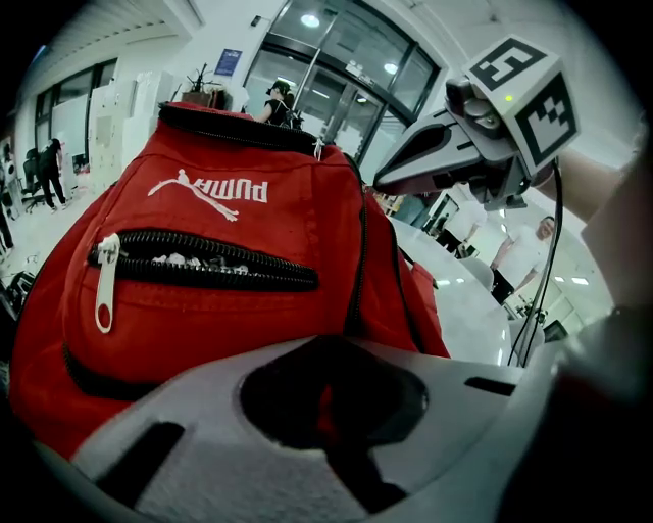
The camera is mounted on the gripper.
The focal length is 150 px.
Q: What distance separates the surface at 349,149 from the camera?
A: approx. 9.1 feet
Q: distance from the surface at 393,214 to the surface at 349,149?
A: approx. 5.5 feet
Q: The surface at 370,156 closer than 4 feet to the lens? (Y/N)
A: N
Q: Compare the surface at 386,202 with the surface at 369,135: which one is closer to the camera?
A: the surface at 386,202
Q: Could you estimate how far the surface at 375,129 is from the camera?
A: approx. 8.4 feet
